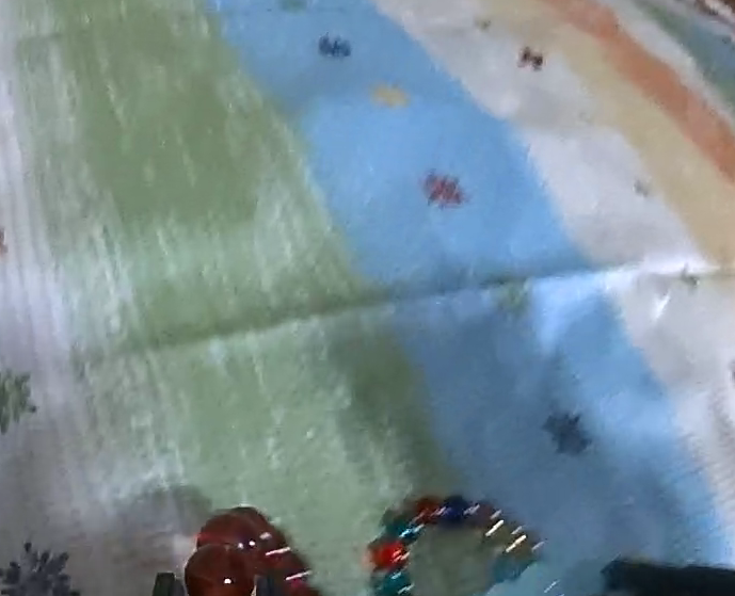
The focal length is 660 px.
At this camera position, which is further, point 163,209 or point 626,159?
point 626,159

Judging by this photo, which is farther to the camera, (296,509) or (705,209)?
(705,209)

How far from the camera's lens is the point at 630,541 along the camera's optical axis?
8.57 inches

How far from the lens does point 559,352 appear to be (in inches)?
10.18

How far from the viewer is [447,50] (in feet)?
1.28

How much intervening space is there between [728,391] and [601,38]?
0.35 meters

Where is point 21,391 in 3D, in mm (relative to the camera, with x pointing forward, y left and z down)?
(174, 102, 26)

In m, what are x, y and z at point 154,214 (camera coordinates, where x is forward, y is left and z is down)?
(0.231, 0.076, -0.032)

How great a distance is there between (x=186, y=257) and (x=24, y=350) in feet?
0.22

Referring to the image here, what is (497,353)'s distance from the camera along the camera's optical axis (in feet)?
0.81

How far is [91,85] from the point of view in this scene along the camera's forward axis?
0.892 feet

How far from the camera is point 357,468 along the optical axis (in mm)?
198

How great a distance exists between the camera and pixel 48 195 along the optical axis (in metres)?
0.22

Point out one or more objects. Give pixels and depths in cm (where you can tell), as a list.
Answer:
- multicoloured bracelet (462,542)
- striped pastel cloth (162,181): 24.4 cm

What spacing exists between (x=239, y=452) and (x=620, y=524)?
142 millimetres

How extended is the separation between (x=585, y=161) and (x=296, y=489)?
0.26m

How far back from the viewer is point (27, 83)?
263mm

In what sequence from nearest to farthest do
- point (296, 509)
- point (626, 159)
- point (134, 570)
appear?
point (134, 570)
point (296, 509)
point (626, 159)
